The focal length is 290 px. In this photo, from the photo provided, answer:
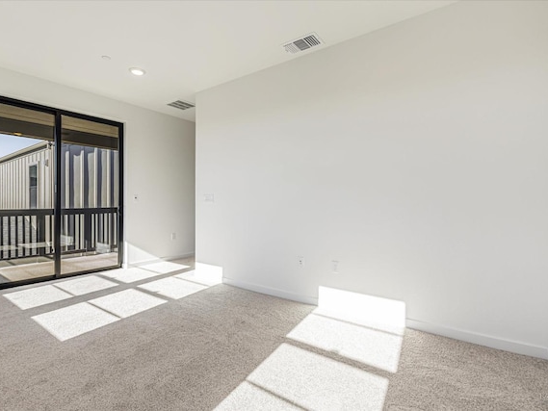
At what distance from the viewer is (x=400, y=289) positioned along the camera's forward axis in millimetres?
2657

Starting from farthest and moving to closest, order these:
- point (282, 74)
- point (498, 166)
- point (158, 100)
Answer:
point (158, 100) → point (282, 74) → point (498, 166)

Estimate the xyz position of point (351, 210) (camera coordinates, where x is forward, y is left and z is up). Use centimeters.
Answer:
(292, -76, -5)

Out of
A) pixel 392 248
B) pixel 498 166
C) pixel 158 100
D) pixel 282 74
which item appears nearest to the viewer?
pixel 498 166

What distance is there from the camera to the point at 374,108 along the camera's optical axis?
279 cm

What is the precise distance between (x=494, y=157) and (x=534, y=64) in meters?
0.67

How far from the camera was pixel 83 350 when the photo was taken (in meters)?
2.13

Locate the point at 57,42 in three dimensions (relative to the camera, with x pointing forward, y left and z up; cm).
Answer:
(287, 217, 163)

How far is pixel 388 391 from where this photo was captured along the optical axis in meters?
1.75

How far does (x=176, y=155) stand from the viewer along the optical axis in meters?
5.53

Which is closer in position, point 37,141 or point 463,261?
point 463,261

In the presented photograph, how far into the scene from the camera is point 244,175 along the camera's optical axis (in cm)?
374

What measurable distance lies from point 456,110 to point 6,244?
5230mm

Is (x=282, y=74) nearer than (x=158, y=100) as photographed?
Yes

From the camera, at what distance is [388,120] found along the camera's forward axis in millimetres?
2713

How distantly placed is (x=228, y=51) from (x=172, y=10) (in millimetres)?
779

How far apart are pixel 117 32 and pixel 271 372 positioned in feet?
10.4

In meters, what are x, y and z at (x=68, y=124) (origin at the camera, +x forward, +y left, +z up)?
(4.16, 2.97, 1.17)

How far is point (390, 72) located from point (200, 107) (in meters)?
2.59

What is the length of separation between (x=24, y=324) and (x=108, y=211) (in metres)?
2.36

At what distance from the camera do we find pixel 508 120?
222 cm

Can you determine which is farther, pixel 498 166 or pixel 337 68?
pixel 337 68

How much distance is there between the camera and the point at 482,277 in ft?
7.59
